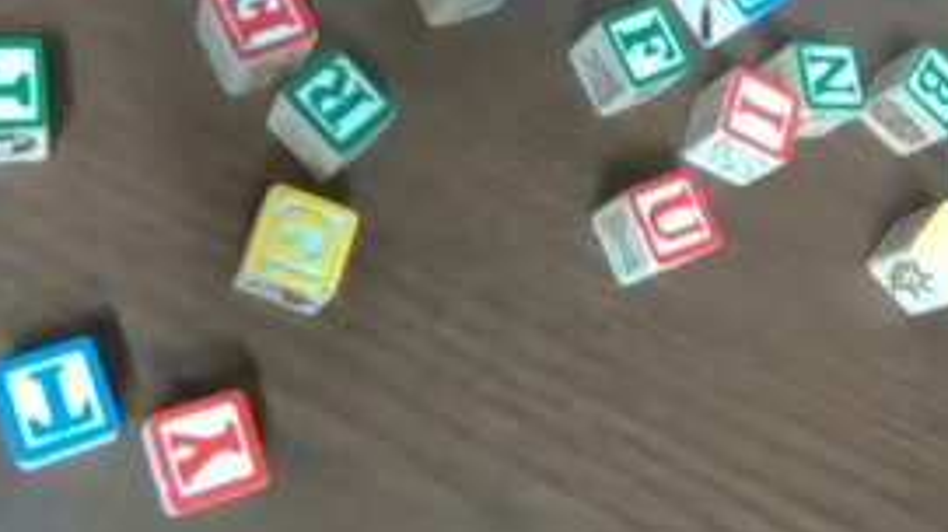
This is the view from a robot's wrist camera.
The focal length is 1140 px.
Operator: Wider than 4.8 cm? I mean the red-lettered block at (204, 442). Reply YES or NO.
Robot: NO
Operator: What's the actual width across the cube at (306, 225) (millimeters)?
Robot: Close to 30 mm.
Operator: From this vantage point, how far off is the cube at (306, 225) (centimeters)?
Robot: About 36 cm from the camera.
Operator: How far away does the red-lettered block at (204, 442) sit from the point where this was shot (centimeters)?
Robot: Roughly 34 cm from the viewpoint.
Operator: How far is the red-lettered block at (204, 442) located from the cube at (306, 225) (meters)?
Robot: I'd say 0.07 m.
